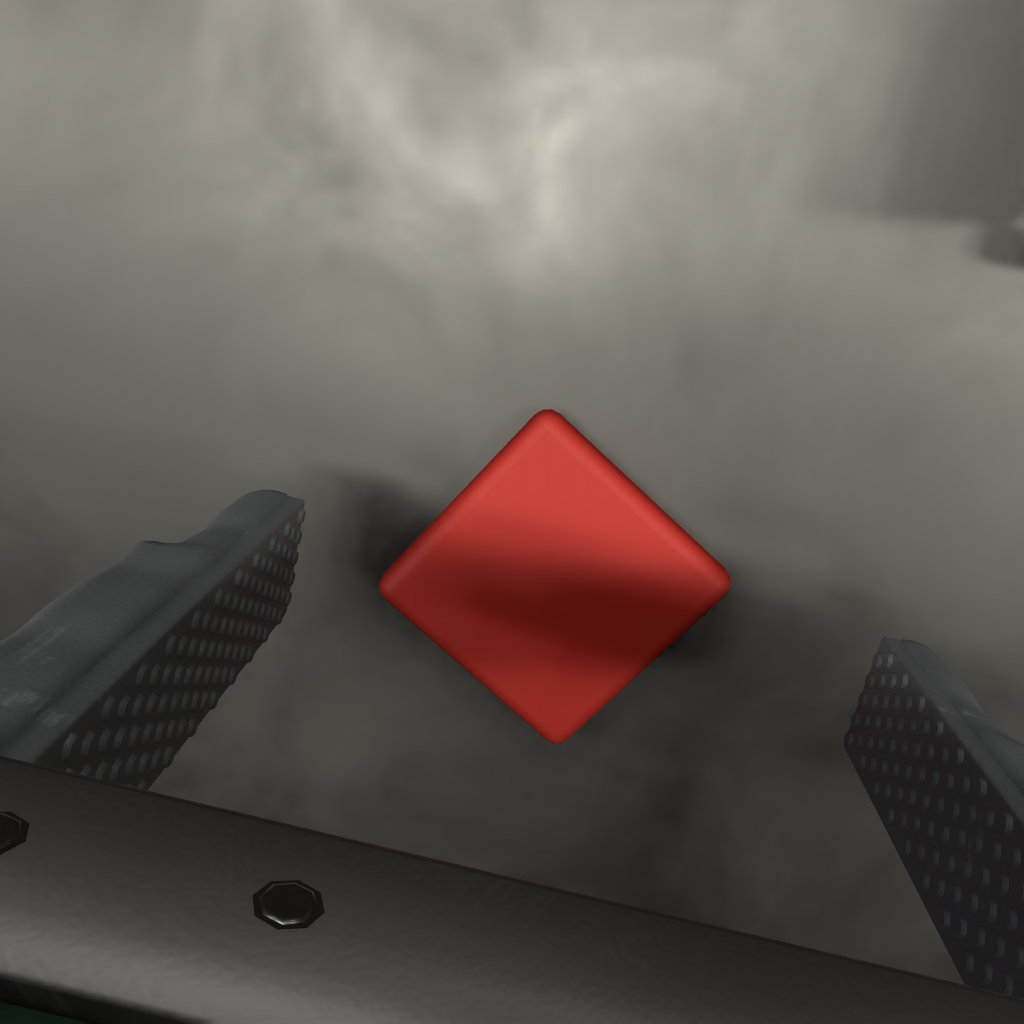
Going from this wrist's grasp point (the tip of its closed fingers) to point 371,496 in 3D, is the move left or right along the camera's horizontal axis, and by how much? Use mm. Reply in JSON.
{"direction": "left", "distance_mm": 46}

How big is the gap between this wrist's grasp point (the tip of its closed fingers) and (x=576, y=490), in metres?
0.039

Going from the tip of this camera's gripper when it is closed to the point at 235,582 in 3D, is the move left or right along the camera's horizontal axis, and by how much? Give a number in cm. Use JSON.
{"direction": "left", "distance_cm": 5.4}

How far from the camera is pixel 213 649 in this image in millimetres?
140

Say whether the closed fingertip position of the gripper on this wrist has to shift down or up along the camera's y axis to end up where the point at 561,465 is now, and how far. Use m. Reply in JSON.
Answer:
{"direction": "up", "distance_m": 0.032}

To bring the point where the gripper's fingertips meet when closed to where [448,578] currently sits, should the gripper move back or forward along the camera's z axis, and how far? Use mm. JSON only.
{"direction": "forward", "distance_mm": 37}

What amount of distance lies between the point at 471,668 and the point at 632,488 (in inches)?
2.25

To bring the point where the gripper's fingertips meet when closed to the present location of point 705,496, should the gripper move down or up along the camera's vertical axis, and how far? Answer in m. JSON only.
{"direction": "up", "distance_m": 0.025}

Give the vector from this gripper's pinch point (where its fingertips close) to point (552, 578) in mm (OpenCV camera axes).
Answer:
(-4, -6, 35)

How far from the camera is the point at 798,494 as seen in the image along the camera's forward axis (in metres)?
0.219

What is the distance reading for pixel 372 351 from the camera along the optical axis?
218mm

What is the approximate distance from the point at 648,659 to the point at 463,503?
0.056m

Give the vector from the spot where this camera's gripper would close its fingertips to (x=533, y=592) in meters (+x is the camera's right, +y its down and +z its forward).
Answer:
(-0.008, -0.003, 0.036)

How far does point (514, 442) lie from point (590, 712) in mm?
67

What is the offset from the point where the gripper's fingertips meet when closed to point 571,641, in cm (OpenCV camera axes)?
(0.1, 0.9, 3.9)

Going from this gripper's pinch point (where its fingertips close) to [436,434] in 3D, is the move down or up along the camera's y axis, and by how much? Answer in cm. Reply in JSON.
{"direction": "up", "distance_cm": 3.9}

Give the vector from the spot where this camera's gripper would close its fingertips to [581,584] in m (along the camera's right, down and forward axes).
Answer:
(0.003, -0.005, 0.035)

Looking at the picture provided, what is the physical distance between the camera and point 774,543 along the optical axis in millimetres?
223

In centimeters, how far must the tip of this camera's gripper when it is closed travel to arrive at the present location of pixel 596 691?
4.7

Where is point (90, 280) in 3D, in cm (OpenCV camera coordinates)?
(-9.5, -5.2, 21.8)
